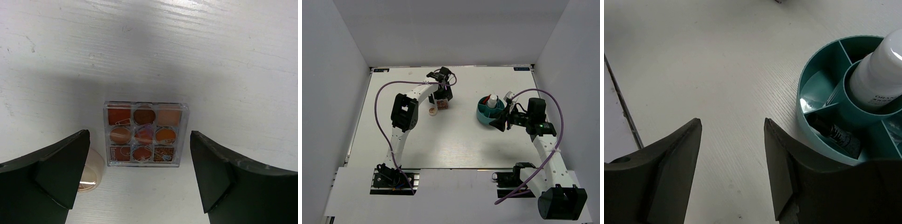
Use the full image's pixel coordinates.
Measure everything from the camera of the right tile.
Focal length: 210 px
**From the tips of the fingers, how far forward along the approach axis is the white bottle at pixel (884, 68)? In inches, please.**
~1.3 inches.

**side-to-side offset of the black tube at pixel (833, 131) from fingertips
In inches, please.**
Right: 4.3 inches.

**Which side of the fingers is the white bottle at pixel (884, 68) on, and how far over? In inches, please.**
Right: 4.5 inches.

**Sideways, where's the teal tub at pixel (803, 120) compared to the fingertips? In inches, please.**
Right: 3.1 inches.

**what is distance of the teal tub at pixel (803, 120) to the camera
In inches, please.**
~9.4 inches.

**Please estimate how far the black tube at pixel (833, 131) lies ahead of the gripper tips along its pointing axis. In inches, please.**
~1.5 inches.

